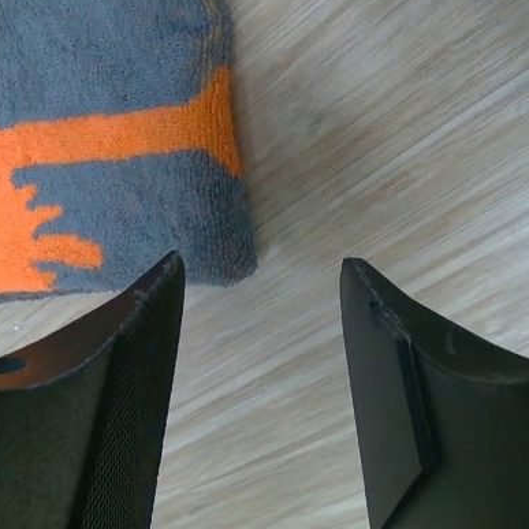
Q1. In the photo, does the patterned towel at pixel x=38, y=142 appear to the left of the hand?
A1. yes

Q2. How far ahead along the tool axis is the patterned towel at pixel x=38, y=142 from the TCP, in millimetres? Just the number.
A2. 46

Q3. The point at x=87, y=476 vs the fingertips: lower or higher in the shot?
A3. lower

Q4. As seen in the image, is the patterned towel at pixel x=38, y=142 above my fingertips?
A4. yes

